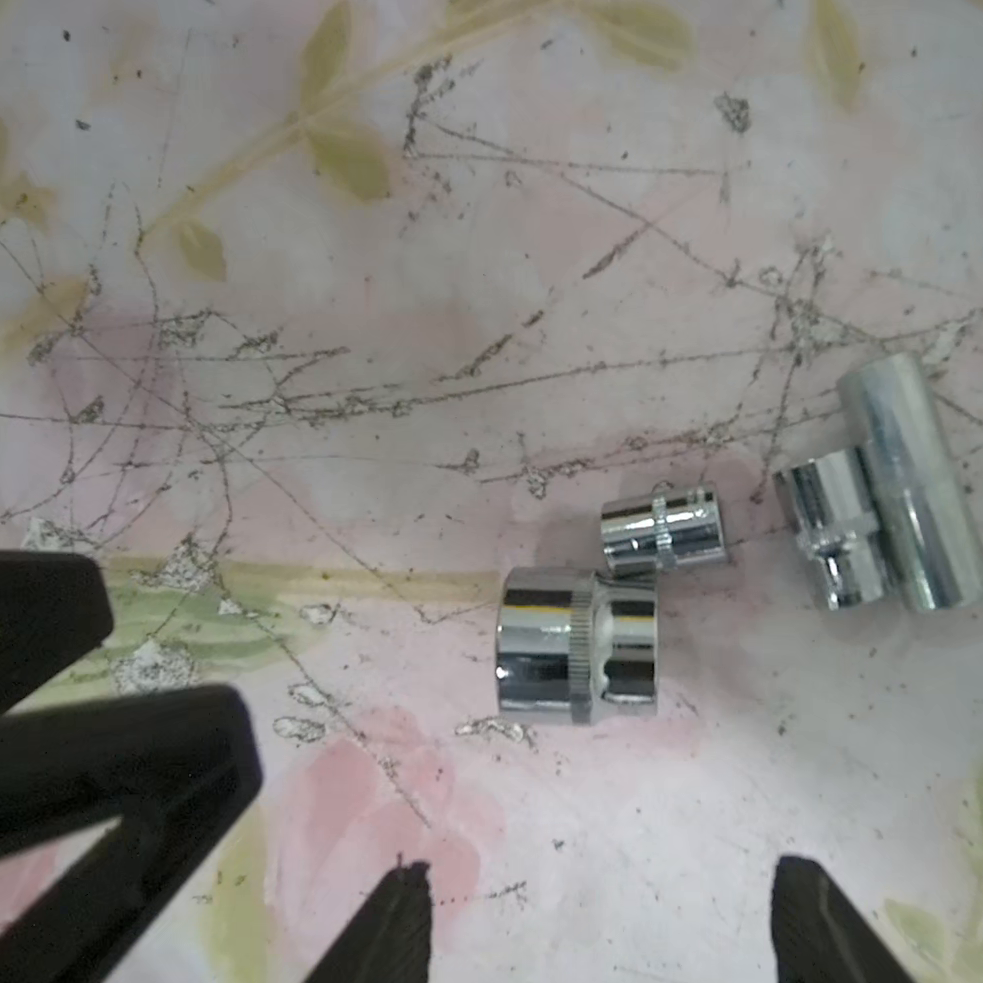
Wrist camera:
Prompt: With 3 centimetres more along my pointing direction, would I still be short of the long socket at [917, 490]?
Response: yes

Prompt: How big is the sideways gap from the hand to the long socket at [917, 490], and which way? Round it. Say it as you would aloud.
Response: six centimetres to the right

Prompt: How far forward, along the gripper's axis, is the small socket at [668, 535] from the tips of the jaws? Round it. Say it as you would aloud.
Response: six centimetres

Prompt: State the distance between the gripper fingertips and the medium socket at [827, 531]. Round it. Say it as you would aloud.
Response: eight centimetres

Prompt: Please state the horizontal and vertical adjustment that aligns the gripper's axis with the small socket at [668, 535]. Round it. Say it as you would aloud.
Response: one centimetre to the right, two centimetres up

Prompt: Ignoring left-right and up-down, how far ahead of the fingers along the approach axis is the big socket at [578, 646]? Round it. Say it as you would aloud.
Response: five centimetres

Prompt: What's the image-vertical offset of the long socket at [917, 490] from the gripper's line in the wrist camera? Round it. Say it as you would aloud.
Response: three centimetres up

